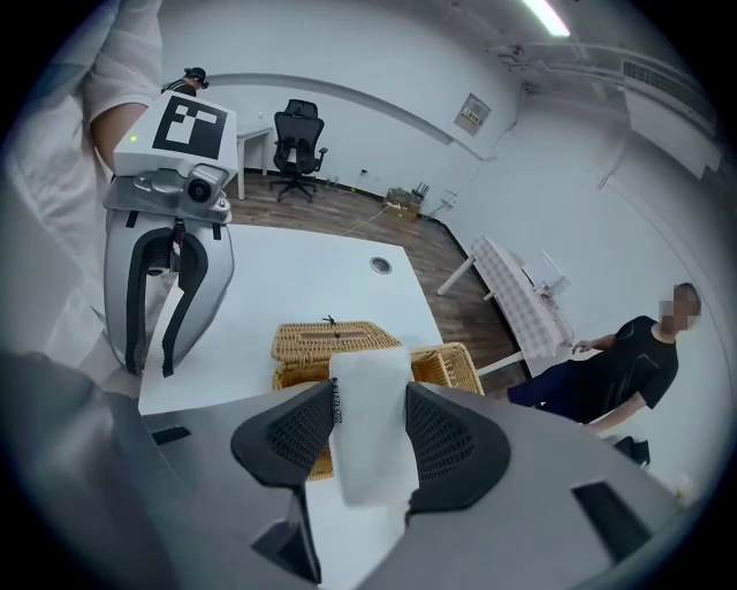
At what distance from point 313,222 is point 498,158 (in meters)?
2.97

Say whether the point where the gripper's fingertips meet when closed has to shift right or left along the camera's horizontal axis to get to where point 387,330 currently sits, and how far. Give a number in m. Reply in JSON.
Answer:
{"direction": "right", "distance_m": 0.050}

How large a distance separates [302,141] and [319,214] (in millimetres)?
847

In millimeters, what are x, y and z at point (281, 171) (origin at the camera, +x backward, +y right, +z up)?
(-1621, -983, 1441)

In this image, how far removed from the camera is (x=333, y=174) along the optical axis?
7.608ft

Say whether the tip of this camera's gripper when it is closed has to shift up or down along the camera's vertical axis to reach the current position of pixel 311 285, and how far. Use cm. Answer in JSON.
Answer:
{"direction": "up", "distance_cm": 7.9}

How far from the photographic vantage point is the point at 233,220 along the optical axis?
1423 millimetres

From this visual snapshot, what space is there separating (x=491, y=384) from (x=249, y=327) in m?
1.91

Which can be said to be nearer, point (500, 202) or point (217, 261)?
point (217, 261)

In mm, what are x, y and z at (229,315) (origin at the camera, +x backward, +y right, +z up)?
(-269, -251, -33)

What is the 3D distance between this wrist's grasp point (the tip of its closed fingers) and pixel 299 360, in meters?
0.10

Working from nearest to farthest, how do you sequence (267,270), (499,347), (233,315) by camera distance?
(233,315) < (267,270) < (499,347)

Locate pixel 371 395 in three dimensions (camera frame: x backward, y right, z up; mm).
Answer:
(-90, 2, -56)

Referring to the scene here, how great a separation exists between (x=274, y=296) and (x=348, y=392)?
11.62 inches

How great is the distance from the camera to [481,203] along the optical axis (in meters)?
2.28

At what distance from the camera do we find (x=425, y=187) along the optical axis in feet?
8.34

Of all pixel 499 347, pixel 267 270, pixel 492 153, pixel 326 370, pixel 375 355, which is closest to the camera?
pixel 375 355

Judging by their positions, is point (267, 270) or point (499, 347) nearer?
point (267, 270)

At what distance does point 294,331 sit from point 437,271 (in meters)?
2.11

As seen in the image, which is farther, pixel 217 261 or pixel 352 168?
pixel 352 168

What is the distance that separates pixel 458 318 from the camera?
1.73m

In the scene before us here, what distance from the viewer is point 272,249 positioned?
390 mm

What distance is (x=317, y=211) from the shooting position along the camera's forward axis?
195.3cm

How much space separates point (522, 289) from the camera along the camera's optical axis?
0.96 m

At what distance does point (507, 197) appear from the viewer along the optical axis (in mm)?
1877

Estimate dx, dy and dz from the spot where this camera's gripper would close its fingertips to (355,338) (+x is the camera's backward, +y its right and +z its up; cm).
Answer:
(-15.6, -1.2, -1.0)

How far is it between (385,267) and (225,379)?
437 millimetres
